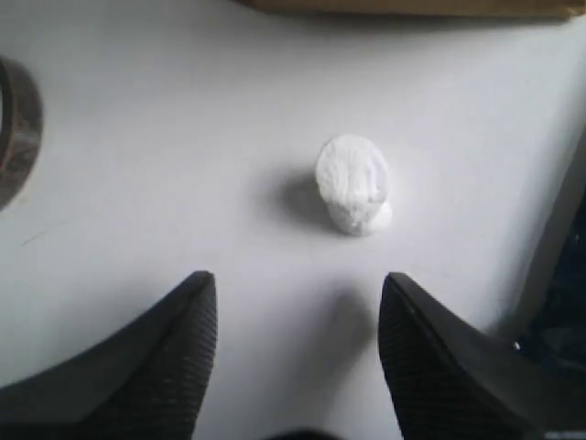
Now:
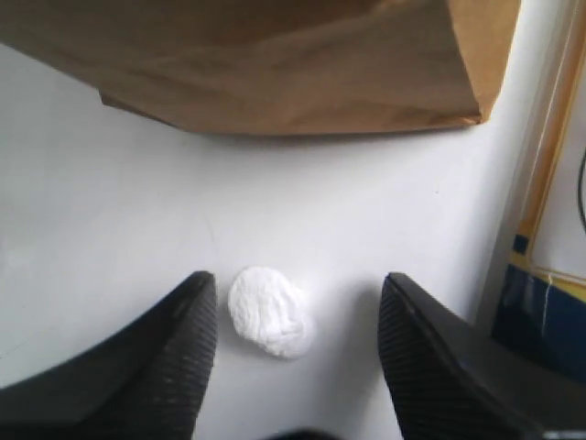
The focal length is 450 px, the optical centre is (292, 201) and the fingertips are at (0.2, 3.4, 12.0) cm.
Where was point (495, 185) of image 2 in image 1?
out of view
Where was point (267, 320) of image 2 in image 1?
[356, 185]
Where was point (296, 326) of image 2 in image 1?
[383, 196]
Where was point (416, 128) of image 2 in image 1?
[517, 14]
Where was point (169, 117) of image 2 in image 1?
out of view
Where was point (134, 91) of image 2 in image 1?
out of view
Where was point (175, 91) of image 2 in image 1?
out of view
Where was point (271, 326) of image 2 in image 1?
[360, 191]
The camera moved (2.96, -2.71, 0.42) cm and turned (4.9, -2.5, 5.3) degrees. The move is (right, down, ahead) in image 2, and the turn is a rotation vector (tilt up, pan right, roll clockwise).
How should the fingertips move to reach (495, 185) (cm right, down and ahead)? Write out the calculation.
Match in image 1: out of view, so can't triangulate
Depth by eye ≈ 12.4 cm
Right of the camera = (x − centre x) × depth ÷ focal length = (495 − 292) × 12.4 ÷ 450 = 5.6 cm
Down from the camera = (y − centre y) × depth ÷ focal length = (185 − 201) × 12.4 ÷ 450 = -0.4 cm
Offset = (right, down, depth) − fingertips = (5.6, -0.4, 12.4) − (0.2, 3.4, 12.0) = (5.4, -3.8, 0.4) cm
Between the fingers? no
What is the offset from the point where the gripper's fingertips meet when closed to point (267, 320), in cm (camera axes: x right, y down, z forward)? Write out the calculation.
Match in image 1: (356, 185)
Lens distortion: small
Corrected for the turn = (356, 185) rotated by (-4.9, 2.5, -5.3) degrees = (376, 217)
Shift in x = 376 − 267 = 109 px
Pixels from centre = 376 − 292 = 84 px
Depth = (focal length × move right − pixels from centre × move ahead) ÷ shift = (450 × 2.96 − 84 × 0.42) ÷ 109 = (1332 − 35.28) ÷ 109 = 1296.72 ÷ 109 = 11.9 cm
Right of the camera = (x − centre x) × depth ÷ focal length = (267 − 292) × 11.9 ÷ 450 = -0.7 cm
Down from the camera = (y − centre y) × depth ÷ focal length = (320 − 201) × 11.9 ÷ 450 = 3.1 cm
Offset = (right, down, depth) − fingertips = (-0.7, 3.1, 11.9) − (0.2, 3.4, 12.0) = (-0.9, -0.3, -0.1) cm
Between the fingers? yes
